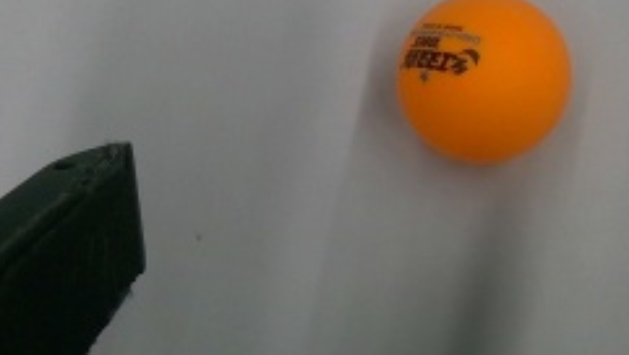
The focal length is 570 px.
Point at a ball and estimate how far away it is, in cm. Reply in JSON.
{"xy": [484, 77], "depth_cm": 11.8}
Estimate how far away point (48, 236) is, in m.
0.07
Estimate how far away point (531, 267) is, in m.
0.15
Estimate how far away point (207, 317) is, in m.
0.16
